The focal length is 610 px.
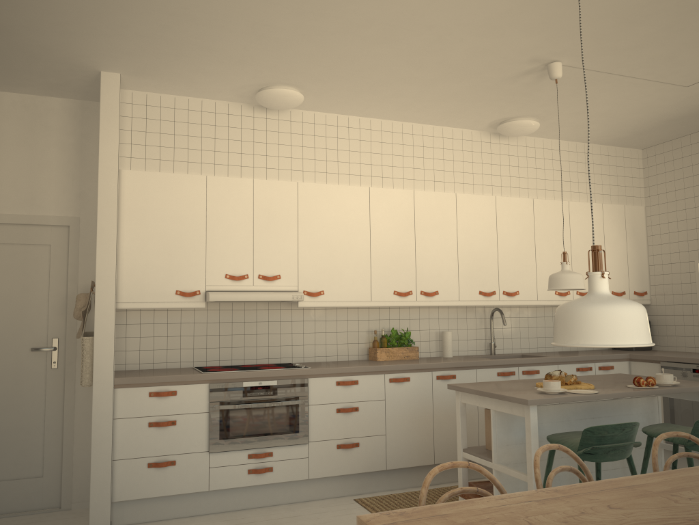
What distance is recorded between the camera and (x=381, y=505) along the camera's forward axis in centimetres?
414

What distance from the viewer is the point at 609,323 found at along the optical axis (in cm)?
135

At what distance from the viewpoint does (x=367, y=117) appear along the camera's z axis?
491cm

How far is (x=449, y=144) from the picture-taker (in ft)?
17.0

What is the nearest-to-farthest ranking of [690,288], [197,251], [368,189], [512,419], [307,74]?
[512,419] < [307,74] < [197,251] < [368,189] < [690,288]

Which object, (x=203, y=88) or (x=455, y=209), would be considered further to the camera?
(x=455, y=209)

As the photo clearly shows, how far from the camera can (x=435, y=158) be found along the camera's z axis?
5123 mm

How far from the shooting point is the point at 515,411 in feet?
10.6

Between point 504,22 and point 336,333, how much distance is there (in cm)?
271

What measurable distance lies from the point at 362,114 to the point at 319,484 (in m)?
2.82

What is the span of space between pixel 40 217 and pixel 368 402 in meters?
2.68

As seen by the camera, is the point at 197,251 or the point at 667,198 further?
the point at 667,198

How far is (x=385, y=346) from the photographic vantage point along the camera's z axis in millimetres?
4950

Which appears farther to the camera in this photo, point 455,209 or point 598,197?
point 598,197

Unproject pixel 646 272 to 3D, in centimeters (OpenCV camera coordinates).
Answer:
(288, 14, 587)

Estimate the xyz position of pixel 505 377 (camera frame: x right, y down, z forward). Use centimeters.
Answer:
(126, 97, 490)

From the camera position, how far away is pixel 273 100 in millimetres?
4261

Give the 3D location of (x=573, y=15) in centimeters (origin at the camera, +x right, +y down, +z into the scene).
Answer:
(121, -131, 327)

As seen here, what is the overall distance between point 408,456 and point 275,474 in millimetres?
1020

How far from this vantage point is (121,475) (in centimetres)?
379

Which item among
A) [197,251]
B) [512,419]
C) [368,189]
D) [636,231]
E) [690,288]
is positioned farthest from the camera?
[636,231]

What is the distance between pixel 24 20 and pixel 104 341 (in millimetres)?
1883

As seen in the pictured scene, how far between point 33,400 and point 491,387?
122 inches
